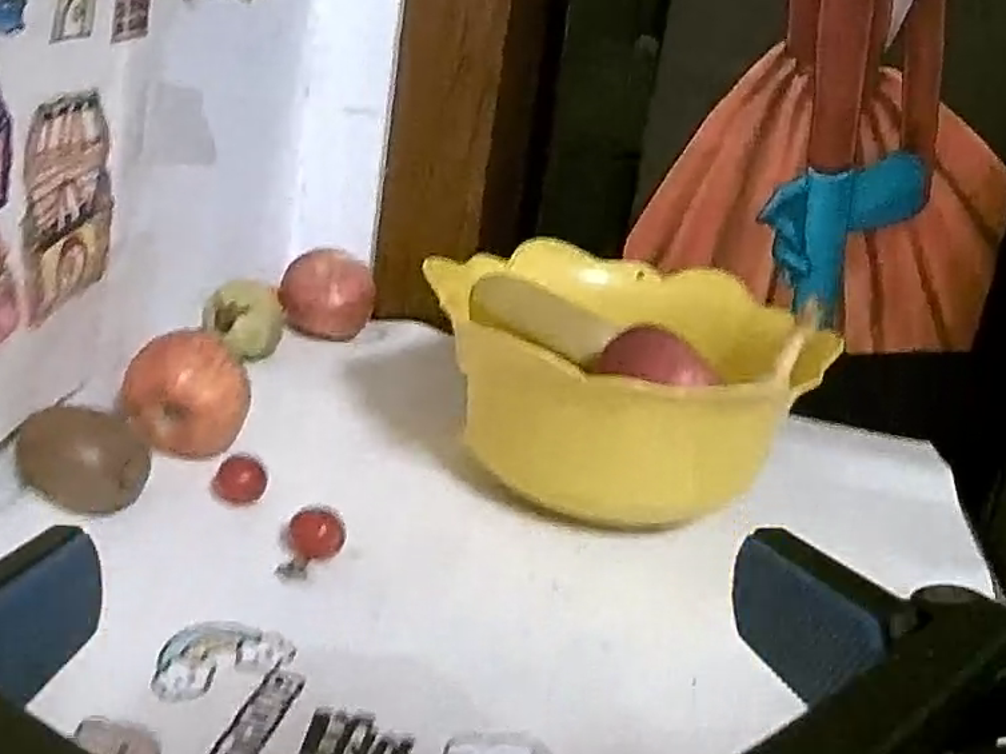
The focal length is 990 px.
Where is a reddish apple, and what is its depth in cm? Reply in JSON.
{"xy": [649, 355], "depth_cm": 45.4}
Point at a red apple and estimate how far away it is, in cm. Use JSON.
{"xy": [330, 294], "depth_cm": 68.8}
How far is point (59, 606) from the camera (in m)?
0.12
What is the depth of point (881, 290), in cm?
111.8
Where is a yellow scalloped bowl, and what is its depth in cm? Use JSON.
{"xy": [611, 451], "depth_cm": 44.6}
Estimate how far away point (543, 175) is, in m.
0.95
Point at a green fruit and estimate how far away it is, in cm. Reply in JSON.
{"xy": [234, 306], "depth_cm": 63.1}
